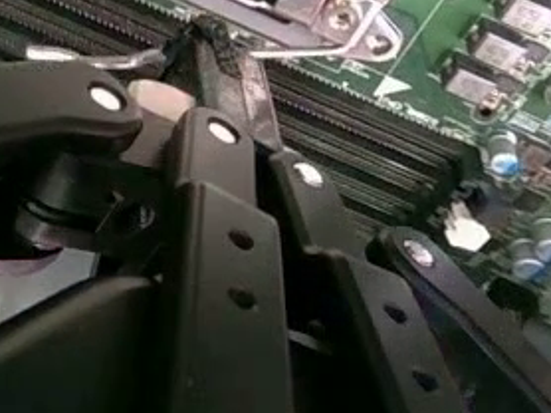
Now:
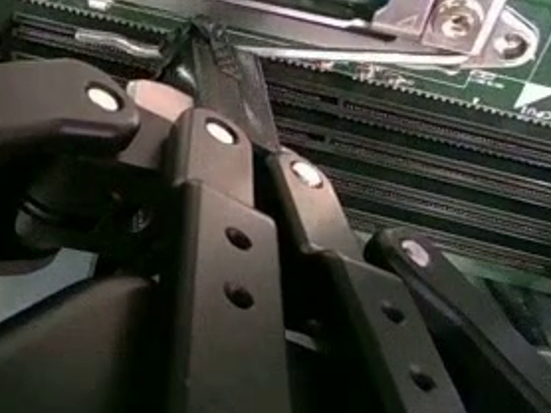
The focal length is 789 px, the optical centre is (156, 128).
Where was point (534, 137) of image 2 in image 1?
[384, 121]
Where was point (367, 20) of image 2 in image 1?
[271, 4]
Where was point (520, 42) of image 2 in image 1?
[387, 42]
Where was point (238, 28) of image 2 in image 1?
out of view
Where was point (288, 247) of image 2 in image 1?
on the gripper
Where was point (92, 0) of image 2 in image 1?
out of view
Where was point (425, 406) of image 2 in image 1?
on the gripper
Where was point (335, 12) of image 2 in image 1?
out of view
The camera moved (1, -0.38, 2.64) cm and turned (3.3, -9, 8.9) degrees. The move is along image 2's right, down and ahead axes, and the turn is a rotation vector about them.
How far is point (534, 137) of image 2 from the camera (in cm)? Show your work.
Same point in image 1: (384, 121)
Lens distortion: small
Corrected for the turn = (384, 121) rotated by (-3.3, 9, -8.9) degrees = (525, 120)
Disparity in y = 120 - 137 = -17 px
Pixels from centre = 120 - 128 = -8 px
Depth = (focal length * move down - pixels from centre * move ahead) / disparity = (789 * (-0.38) - (-8) * 2.64) / (-17) = (-299.82 - (-21.12)) / (-17) = -278.7 / (-17) = 16.4 cm
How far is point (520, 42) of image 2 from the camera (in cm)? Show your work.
Same point in image 1: (387, 42)
Lens distortion: small
Corrected for the turn = (387, 42) rotated by (-3.3, 9, -8.9) degrees = (513, 37)
Disparity in x = 513 - 520 = -7 px, too small to triangulate
Depth by eye ~ 15.1 cm
